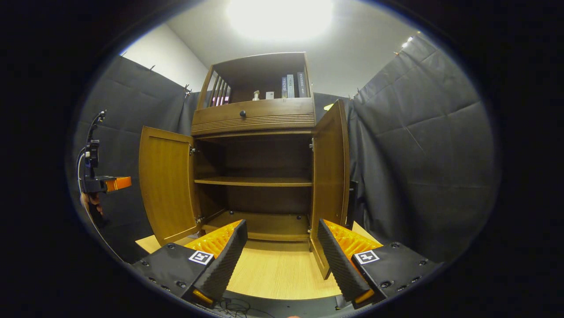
Query: How far away from the viewer does the spot at (x=355, y=120) sit?
Result: Around 47.3 inches
Query: How far is the spot at (x=272, y=162) from me, looking through this camera?
Result: Around 34.4 inches
Query: Find the distance between the spot at (x=363, y=250) and the camera.
Result: Around 2.8 inches
